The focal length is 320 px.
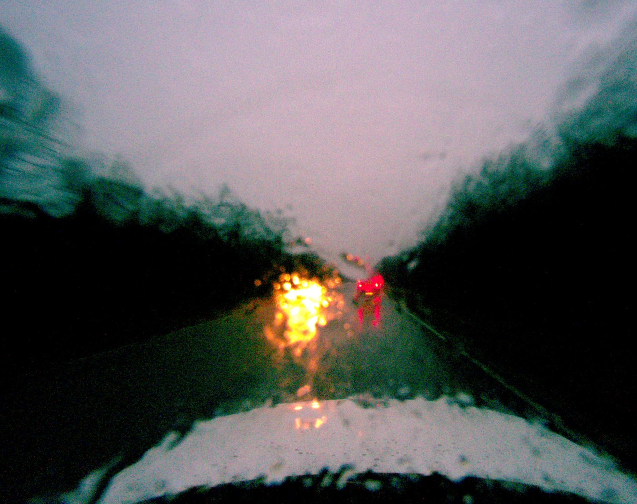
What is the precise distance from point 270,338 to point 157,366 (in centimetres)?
282

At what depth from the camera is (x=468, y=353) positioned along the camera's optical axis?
5.91m

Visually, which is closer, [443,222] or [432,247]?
[443,222]

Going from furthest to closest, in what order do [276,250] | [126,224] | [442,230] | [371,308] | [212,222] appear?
[276,250] → [442,230] → [212,222] → [371,308] → [126,224]

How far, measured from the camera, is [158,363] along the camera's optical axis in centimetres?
626

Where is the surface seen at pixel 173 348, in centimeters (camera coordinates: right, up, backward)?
(-323, -219, -765)

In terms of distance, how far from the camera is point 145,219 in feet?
69.1

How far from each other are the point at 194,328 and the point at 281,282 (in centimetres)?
3093

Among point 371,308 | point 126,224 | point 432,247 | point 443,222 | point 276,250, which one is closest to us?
point 126,224

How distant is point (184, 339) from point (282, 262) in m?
33.4

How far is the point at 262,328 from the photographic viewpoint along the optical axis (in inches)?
401

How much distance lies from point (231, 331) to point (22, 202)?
7706mm

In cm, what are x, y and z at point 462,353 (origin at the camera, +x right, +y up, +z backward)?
(290, -201, -607)

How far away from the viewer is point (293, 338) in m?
8.21

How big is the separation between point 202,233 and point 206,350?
16.5 meters

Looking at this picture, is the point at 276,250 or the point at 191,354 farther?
the point at 276,250

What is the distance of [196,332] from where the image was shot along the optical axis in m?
10.0

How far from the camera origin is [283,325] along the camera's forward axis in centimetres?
1082

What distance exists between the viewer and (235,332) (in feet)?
31.6

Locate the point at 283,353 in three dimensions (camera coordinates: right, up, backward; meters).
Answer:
(-0.71, -2.14, -6.92)

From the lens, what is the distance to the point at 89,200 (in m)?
14.0

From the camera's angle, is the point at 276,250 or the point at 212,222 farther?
the point at 276,250

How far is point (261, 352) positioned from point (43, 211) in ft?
41.5
